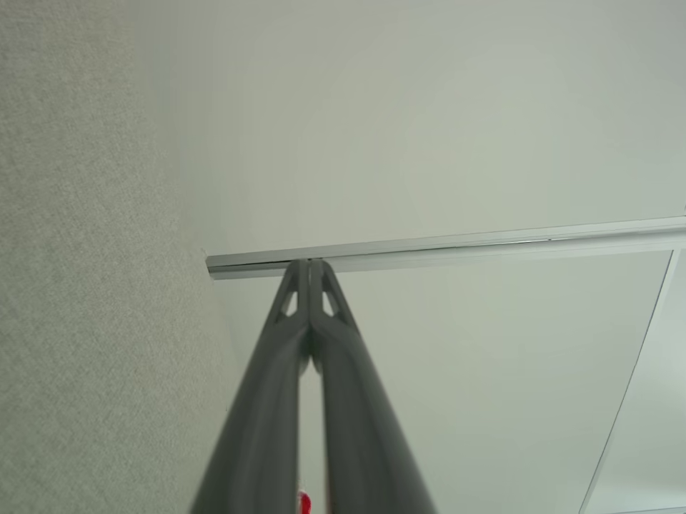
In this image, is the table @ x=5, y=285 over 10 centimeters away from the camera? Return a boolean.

true

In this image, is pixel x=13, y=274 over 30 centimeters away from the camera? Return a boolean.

false

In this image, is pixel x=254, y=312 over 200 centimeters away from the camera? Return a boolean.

false

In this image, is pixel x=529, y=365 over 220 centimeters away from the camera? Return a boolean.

false

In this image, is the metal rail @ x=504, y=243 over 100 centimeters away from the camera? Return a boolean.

false

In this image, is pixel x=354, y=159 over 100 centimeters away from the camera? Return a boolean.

false

